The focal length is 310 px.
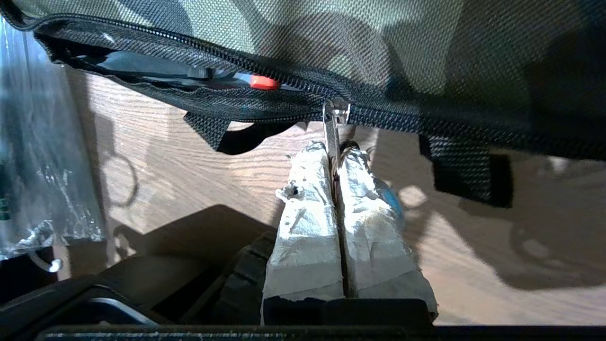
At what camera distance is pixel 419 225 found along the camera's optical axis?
0.31 m

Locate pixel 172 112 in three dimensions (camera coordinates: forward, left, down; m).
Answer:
(0.383, 0.167, -0.074)

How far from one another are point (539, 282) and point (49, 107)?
62.1 cm

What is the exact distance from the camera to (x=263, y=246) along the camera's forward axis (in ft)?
0.97

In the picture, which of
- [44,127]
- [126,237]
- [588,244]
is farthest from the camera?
[126,237]

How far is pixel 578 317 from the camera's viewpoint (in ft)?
0.92

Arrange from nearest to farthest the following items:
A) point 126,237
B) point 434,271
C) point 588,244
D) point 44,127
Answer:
point 588,244
point 434,271
point 44,127
point 126,237

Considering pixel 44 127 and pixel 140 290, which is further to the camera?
pixel 44 127

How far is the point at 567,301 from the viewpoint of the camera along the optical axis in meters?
0.28

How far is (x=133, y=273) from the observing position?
37.5cm

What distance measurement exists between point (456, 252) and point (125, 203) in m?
0.47

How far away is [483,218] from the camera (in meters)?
0.28

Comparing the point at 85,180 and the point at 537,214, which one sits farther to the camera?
the point at 85,180

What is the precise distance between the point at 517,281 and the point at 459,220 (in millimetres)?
81

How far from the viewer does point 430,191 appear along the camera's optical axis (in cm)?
29.5

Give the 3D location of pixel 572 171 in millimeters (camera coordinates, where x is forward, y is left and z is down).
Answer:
(246, -218, -1)

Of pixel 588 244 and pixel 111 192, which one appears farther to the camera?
pixel 111 192

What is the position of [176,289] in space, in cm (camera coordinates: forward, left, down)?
(31.7, 13.5, 12.3)

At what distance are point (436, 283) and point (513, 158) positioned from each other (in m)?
0.15

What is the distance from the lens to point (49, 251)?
645mm

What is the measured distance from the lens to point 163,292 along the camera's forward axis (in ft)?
1.00

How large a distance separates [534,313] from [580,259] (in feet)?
0.23

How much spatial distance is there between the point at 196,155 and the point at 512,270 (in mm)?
371
